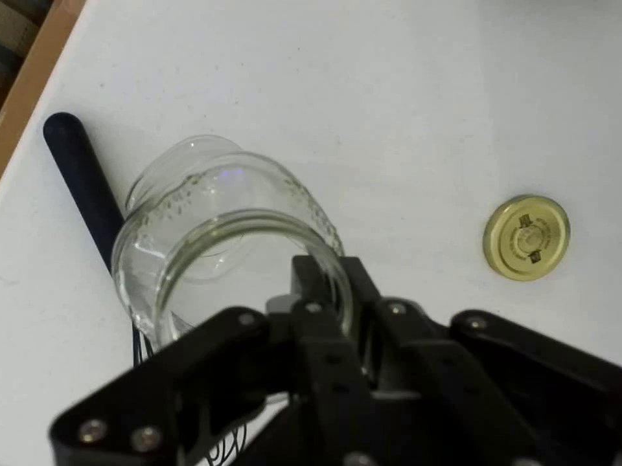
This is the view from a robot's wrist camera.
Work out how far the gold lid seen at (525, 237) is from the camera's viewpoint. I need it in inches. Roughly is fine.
In camera coordinates, the gold lid seen at (525, 237) has a depth of 14 inches.
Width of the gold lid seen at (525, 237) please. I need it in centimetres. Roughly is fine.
The breadth of the gold lid seen at (525, 237) is about 7 centimetres.
